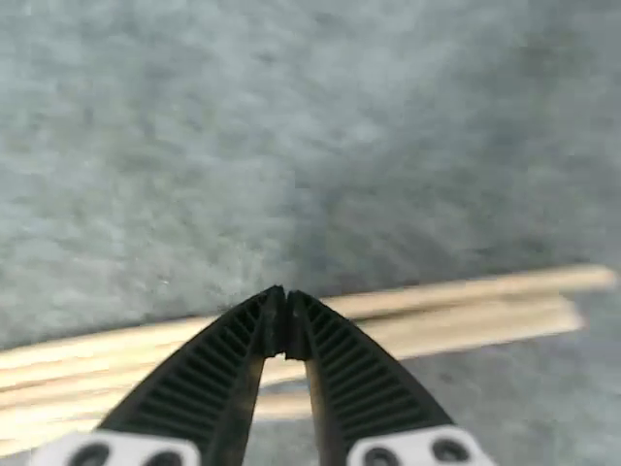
Camera-to-spot at x=505, y=296 range in inches?
Answer:
Roughly 5.9 inches.
How far does the camera sit from the sticks at x=467, y=297 in inches?
Answer:
Roughly 5.8 inches.
So is the spot at x=507, y=27 further from the camera than 2 inches, would you say? Answer yes or no.
Answer:
Yes.
Can you estimate how far the sticks at x=467, y=297 is from the spot at x=16, y=25 in inches?
Answer:
Roughly 6.3 inches.
Could you tell me how far apart the spot at x=507, y=27 and the spot at x=419, y=155 really are in inches?
Answer:
Roughly 1.7 inches.
Need to know the nearer one: the spot at x=459, y=414 or the spot at x=14, y=103.
Answer:
The spot at x=14, y=103.
is the spot at x=419, y=155 further away than 3 inches from cam
Answer yes or no.
Answer:
Yes.
